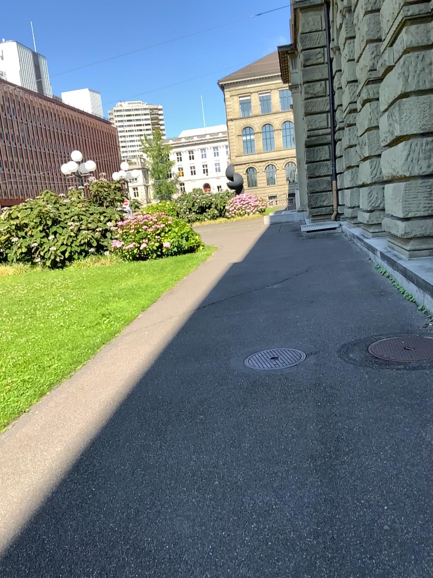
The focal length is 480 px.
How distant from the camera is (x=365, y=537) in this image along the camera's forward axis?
2025 mm

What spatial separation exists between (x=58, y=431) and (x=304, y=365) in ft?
6.74

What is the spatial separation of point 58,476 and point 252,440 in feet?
3.85

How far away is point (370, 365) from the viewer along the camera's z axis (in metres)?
3.93

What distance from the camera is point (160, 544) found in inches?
85.3

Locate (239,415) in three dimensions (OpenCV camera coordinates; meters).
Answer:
(0.16, 0.93, 3.35)

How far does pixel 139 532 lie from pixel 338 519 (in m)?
0.92

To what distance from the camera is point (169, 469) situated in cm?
275

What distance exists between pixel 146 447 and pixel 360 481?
1325 millimetres

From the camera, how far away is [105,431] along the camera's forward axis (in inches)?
130

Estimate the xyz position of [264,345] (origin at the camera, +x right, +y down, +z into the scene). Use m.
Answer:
(0.49, 0.63, 4.84)

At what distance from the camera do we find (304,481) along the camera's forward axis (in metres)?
2.48

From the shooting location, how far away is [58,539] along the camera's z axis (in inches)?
89.9

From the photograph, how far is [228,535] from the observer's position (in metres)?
2.16

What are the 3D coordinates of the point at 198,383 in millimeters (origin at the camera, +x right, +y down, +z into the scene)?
(-143, 847, 4023)

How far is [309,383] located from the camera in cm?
375
